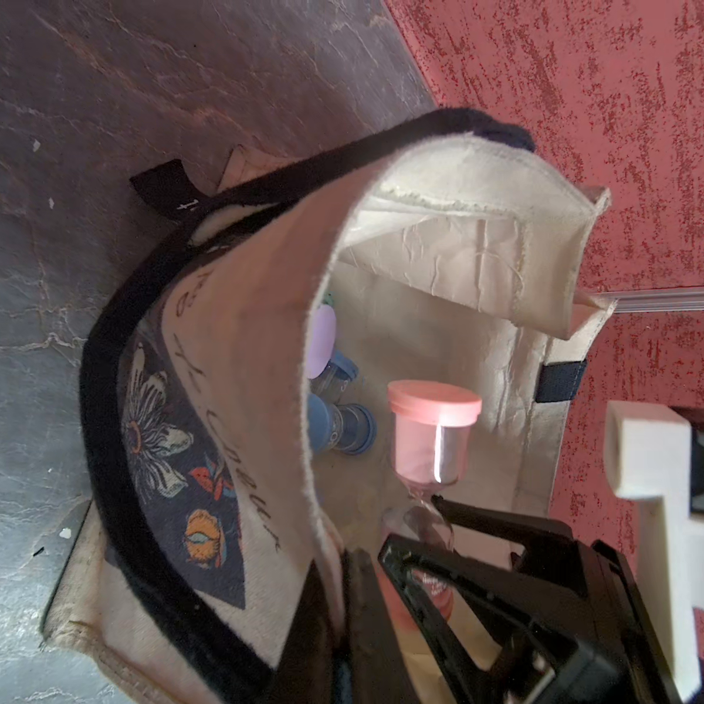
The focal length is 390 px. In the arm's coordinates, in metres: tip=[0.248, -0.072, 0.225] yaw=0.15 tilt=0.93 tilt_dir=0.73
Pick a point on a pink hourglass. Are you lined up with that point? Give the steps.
Pink hourglass: at (433, 439)
Where the gripper would land if it went straight down: (74, 436)
Offset right in the picture ~ 0.103 m
Offset up in the picture ~ 0.007 m
Picture right, in the arm's axes = (cos(yaw), sin(yaw)) = (cos(0.15), sin(0.15)) = (0.989, 0.149)
Picture up, in the arm's axes = (-sin(yaw), cos(yaw)) = (-0.149, 0.989)
Move = offset right * picture right + offset up * picture up = 0.103 * (0.989, 0.149) + 0.007 * (-0.149, 0.989) = (0.101, 0.022) m
New position = tip + move = (0.248, -0.072) + (0.101, 0.022) = (0.349, -0.050) m
Length of the move = sqrt(0.101**2 + 0.022**2) = 0.103 m
Lined up (within 0.02 m)? 0.103 >= 0.02, so no
